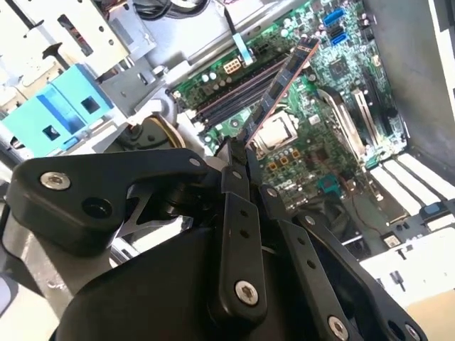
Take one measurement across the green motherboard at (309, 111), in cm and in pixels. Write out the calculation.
Actual size ≈ 23.8 cm
Endpoints: (259, 34), (353, 177)
Size in pixels = √((353 − 259)² + (177 − 34)²) = 171 px
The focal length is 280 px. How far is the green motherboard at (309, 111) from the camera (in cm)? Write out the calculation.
Depth = focal length × actual size ÷ size in pixels = 280 × 23.8 ÷ 171 = 39.0 cm
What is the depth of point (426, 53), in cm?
25.8
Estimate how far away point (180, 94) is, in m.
0.363
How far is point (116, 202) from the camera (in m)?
0.073
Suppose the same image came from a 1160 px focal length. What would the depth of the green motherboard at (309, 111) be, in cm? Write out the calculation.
Depth = focal length × actual size ÷ size in pixels = 1160 × 23.8 ÷ 171 = 161.5 cm
